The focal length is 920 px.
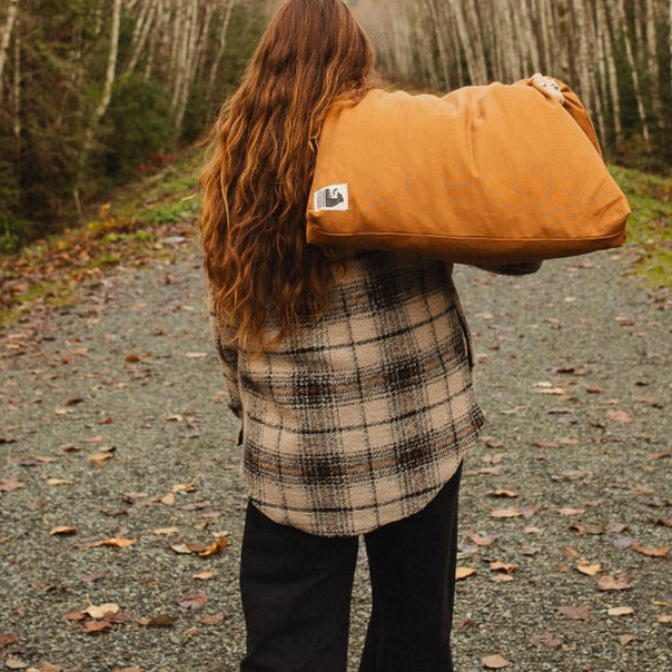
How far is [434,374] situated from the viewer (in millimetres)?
2140

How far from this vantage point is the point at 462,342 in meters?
2.22

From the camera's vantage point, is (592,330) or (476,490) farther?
(592,330)

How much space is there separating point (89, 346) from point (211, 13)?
28.0 meters

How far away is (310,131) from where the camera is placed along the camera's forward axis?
76.1 inches

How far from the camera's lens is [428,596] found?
2257 millimetres

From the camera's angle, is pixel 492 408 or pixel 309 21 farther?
pixel 492 408

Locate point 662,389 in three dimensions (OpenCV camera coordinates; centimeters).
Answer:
(240, 40, 676)

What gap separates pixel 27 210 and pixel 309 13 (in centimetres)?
1646

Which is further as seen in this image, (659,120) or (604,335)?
(659,120)

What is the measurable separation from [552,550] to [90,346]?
5.78m

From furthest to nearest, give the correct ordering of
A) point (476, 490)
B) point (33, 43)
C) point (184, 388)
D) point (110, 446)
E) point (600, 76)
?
1. point (600, 76)
2. point (33, 43)
3. point (184, 388)
4. point (110, 446)
5. point (476, 490)

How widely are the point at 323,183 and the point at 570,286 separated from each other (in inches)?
363

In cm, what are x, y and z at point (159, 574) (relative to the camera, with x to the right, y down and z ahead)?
(-83, 113, 430)

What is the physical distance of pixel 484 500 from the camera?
16.6 feet

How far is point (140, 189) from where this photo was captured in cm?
2090

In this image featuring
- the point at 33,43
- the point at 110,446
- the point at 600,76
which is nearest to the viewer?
the point at 110,446

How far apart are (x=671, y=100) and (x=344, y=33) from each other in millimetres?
21801

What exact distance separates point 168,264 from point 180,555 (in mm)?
8866

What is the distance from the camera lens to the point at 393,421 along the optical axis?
2083 millimetres

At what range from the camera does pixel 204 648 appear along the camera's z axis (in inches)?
144

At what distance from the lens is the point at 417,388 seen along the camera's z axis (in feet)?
6.92

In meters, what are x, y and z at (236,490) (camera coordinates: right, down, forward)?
(-0.58, 0.90, 5.35)
